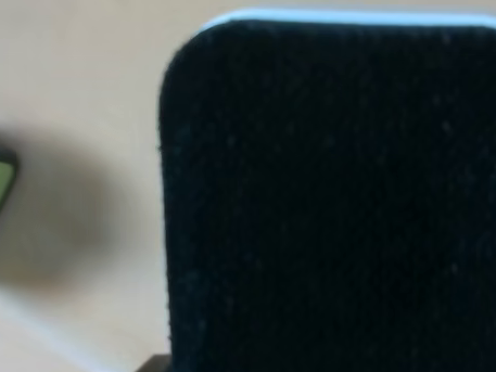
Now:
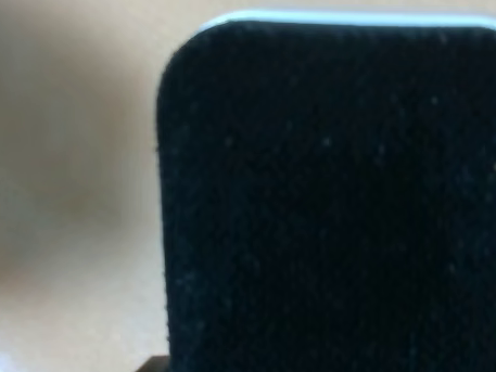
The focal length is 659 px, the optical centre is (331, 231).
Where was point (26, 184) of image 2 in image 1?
[54, 228]
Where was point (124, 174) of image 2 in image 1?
[103, 213]
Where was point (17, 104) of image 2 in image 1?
[46, 188]
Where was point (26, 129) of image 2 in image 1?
[51, 200]
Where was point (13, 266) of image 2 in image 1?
[51, 273]
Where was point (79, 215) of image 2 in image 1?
[82, 239]
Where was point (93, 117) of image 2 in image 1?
[84, 187]
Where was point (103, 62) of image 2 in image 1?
[86, 159]
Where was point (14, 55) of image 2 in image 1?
[42, 164]
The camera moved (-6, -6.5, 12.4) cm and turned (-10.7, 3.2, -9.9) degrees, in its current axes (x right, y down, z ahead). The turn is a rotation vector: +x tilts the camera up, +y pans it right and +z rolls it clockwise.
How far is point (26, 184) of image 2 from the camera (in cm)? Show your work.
In image 1: (54, 228)
Lens distortion: small
With the camera's turn undone = (54, 228) rotated by (10.7, -3.2, 9.9) degrees = (18, 48)
Disparity in y = 48 - 184 = -136 px
Pixels from centre = 48 - 231 = -183 px
Depth = (focal length * move down - pixels from centre * move ahead) / disparity = (659 * (-6.5) - (-183) * 12.4) / (-136) = (-4283.5 - (-2269.2)) / (-136) = -2014.3 / (-136) = 14.8 cm
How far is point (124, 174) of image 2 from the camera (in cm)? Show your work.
In image 1: (103, 213)
Lens distortion: small
With the camera's turn undone = (103, 213) rotated by (10.7, -3.2, 9.9) degrees = (72, 42)
Disparity in y = 42 - 174 = -132 px
Pixels from centre = 42 - 231 = -189 px
Depth = (focal length * move down - pixels from centre * move ahead) / disparity = (659 * (-6.5) - (-189) * 12.4) / (-132) = (-4283.5 - (-2343.6)) / (-132) = -1939.9 / (-132) = 14.7 cm
